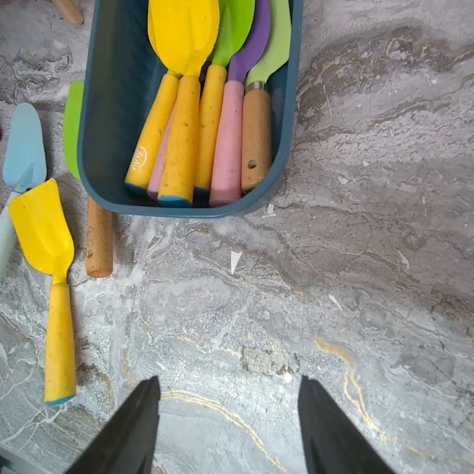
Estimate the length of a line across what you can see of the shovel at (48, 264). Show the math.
True size ≈ 19.7 cm
Opposite edges: (34, 188), (72, 396)
Size in pixels = √((72 − 34)² + (396 − 188)²) = 211 px
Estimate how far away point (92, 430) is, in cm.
26.2
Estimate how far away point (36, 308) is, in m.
0.300
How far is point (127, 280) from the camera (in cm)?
26.5
